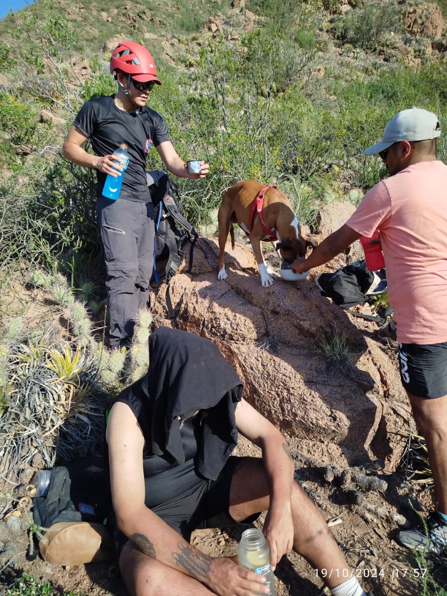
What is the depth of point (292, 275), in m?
3.541
